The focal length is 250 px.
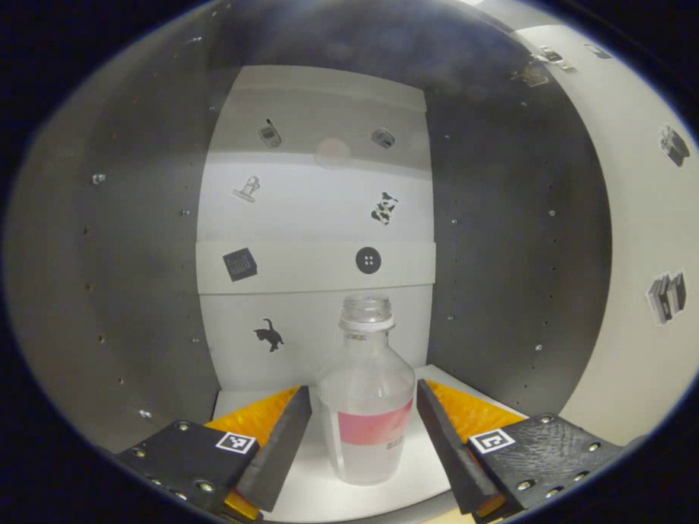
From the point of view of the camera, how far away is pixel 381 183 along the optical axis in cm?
36.9

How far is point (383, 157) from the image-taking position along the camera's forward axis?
36.9cm

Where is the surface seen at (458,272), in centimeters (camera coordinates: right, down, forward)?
(16.4, 1.7, 34.1)

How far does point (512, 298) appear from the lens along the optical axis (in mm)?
242

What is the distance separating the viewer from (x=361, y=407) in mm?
110

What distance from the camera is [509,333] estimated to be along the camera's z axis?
0.241 m

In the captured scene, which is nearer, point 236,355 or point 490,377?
point 490,377

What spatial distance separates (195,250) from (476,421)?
13.57 inches

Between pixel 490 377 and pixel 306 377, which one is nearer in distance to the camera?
pixel 490 377

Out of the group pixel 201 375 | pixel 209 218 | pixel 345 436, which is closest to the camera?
pixel 345 436

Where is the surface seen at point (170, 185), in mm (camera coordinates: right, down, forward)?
(-184, -88, 186)

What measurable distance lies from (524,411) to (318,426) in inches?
10.24

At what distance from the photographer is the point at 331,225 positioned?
13.56 inches

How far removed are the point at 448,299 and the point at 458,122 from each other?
335mm

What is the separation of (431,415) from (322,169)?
353mm

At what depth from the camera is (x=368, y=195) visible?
14.26 inches

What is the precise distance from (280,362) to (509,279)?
34.1cm

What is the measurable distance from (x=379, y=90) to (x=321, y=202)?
0.301 meters

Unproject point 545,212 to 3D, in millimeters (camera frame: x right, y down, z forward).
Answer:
(208, -62, 192)

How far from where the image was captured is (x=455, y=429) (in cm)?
7.9

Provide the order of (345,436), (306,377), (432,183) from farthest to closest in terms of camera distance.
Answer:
(432,183), (306,377), (345,436)

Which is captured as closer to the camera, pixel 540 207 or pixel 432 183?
pixel 540 207

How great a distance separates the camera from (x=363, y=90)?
0.350 metres
